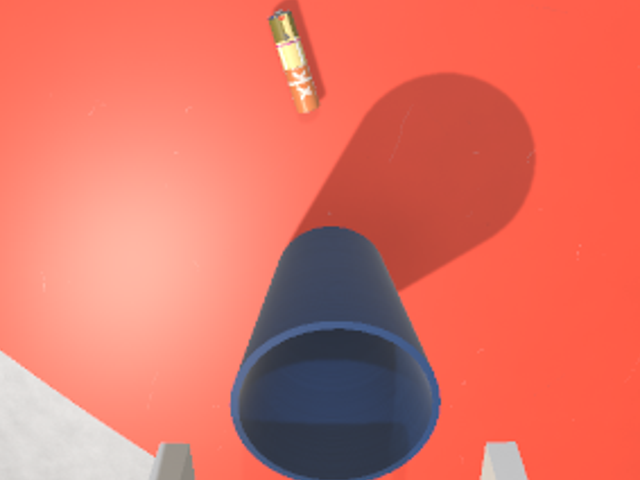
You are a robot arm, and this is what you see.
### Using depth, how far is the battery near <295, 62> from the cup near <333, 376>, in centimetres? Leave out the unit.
14.1

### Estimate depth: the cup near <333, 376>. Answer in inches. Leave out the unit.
12.4

